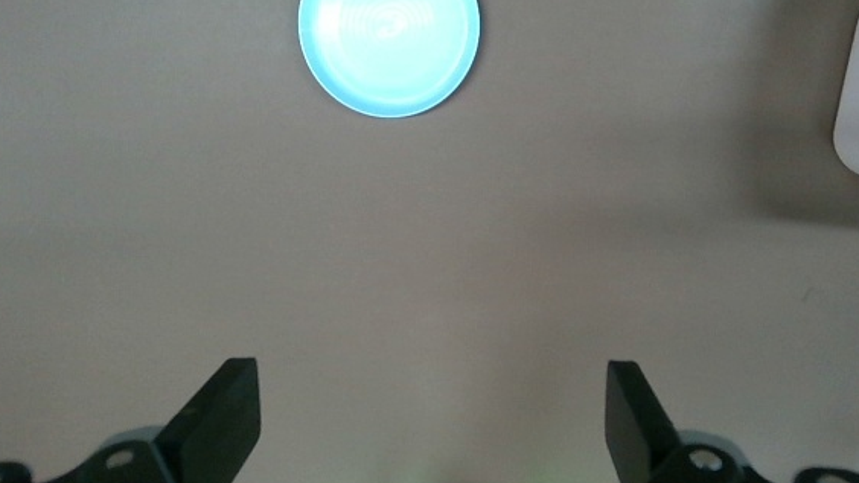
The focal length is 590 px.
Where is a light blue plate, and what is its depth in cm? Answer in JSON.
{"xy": [389, 8], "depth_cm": 60.3}
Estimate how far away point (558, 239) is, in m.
0.652
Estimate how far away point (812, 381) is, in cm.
67.2
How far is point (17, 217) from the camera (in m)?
0.674
